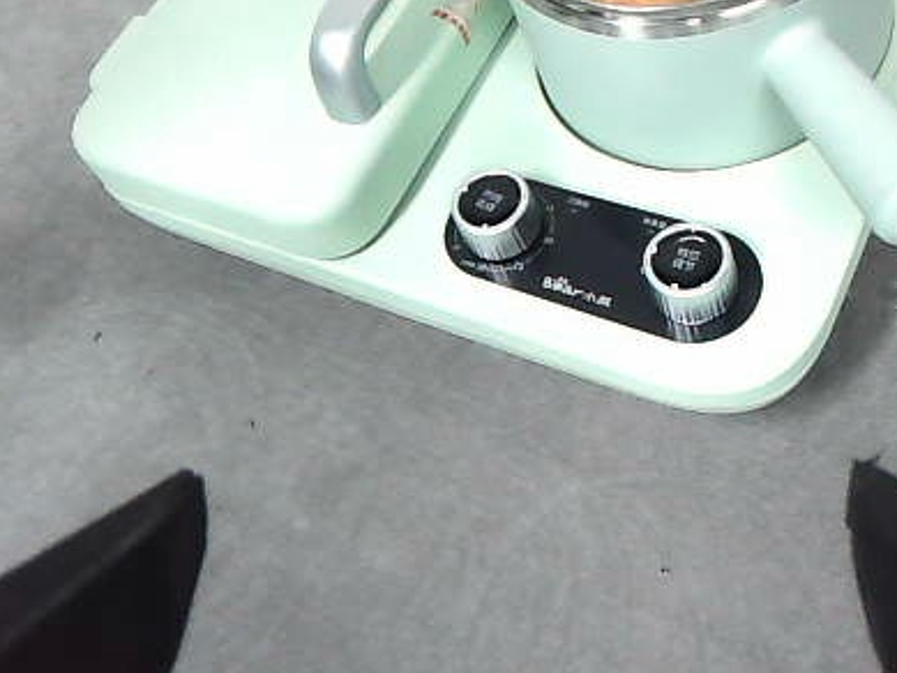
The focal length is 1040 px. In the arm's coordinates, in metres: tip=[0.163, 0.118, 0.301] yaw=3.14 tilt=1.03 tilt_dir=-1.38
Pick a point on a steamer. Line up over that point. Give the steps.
Steamer: at (690, 72)
Going straight down, the gripper lands: below the picture
Offset right in the picture ≈ 0.012 m
Offset up in the picture ≈ 0.221 m
Picture right, in the arm's axes = (cos(yaw), sin(yaw)) = (cos(3.14), sin(3.14)) = (-1.000, 0.002)
Picture up, in the arm's axes = (-sin(yaw), cos(yaw)) = (-0.002, -1.000)
Move = offset right × picture right + offset up × picture up = 0.012 × (-1.000, 0.002) + 0.221 × (-0.002, -1.000) = (-0.012, -0.221) m
Goal = tip + move = (0.163, 0.118) + (-0.012, -0.221) = (0.151, -0.103) m
Length of the move = √((-0.012)² + (-0.221)²) = 0.221 m
Lined up to begin with (within 0.02 m)? 0.221 ≥ 0.02, so no
